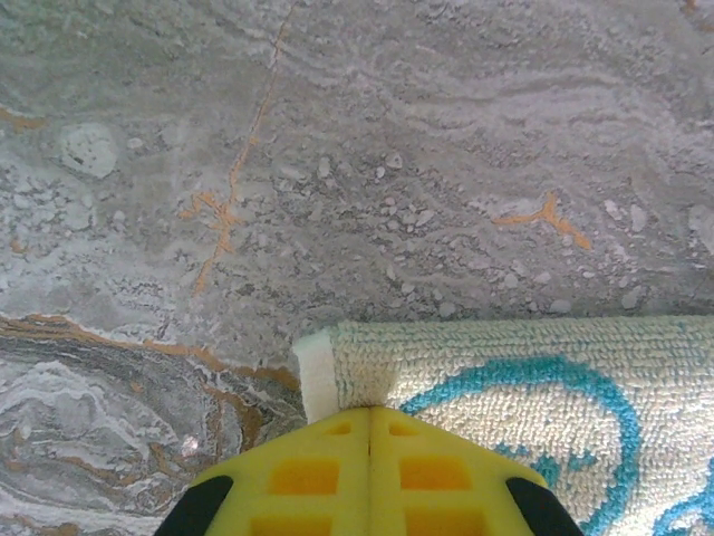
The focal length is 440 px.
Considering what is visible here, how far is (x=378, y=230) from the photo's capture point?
0.088m

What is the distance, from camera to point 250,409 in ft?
0.307

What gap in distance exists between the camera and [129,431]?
0.306ft

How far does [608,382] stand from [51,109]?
0.397 feet

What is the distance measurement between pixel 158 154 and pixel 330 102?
0.034 meters

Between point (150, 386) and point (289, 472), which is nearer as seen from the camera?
point (289, 472)

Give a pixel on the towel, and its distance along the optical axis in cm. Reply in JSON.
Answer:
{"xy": [524, 380], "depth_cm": 8.9}

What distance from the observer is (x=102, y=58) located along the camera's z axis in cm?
8.0

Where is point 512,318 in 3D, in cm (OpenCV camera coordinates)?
(3.2, 1.1, 9.3)

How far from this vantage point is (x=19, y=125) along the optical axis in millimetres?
81

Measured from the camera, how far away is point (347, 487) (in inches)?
2.41

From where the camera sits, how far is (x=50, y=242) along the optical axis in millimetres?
85

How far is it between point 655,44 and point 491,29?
0.107 ft

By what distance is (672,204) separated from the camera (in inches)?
3.54

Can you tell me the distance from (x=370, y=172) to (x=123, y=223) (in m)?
0.050

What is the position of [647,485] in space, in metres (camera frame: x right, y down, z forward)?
(0.062, 0.047, 0.094)
